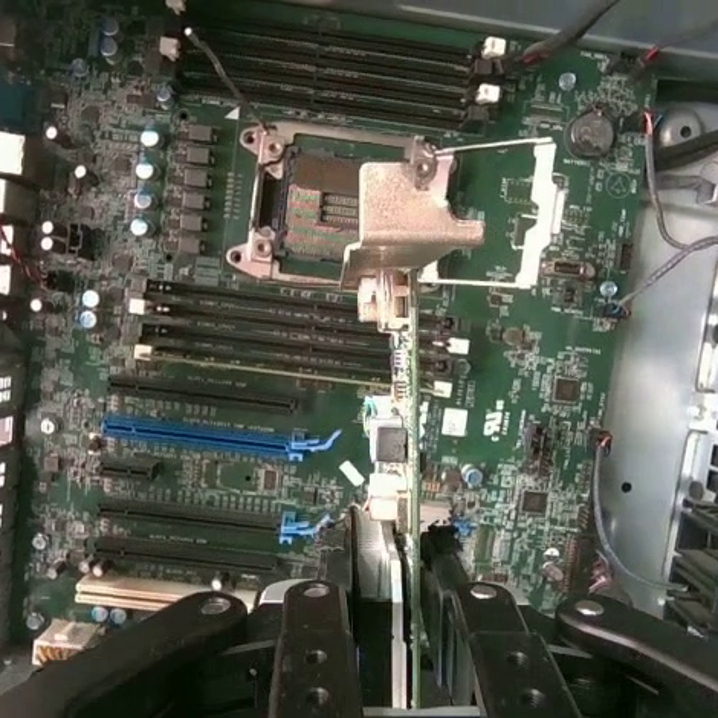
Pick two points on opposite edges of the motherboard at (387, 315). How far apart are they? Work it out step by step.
True size ≈ 28.3 cm
Edges: (28, 315), (624, 315)
Size in the image = 624 - 28 = 596 px
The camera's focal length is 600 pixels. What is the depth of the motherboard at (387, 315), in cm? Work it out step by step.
Depth = focal length × true size / size in the image = 600 × 28.3 / 596 = 28.5 cm
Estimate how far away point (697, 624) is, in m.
0.241
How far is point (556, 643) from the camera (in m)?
0.101
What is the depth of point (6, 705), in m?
0.075
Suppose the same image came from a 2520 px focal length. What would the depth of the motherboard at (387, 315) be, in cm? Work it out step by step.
Depth = focal length × true size / size in the image = 2520 × 28.3 / 596 = 119.7 cm
